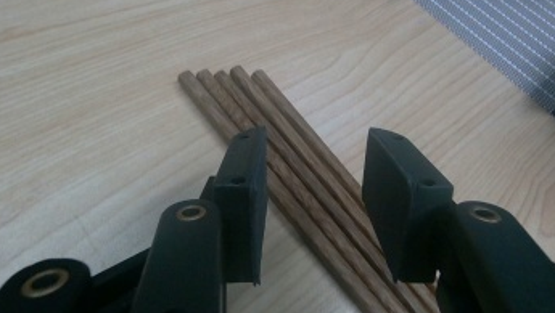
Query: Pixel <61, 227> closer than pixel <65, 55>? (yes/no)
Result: yes
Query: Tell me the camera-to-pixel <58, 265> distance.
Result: ~6.1cm
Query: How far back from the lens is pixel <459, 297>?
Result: ~6.7cm
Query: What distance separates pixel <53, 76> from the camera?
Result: ~16.0cm
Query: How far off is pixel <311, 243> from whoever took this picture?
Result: ~13.7cm
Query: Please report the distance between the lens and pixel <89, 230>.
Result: ~13.1cm
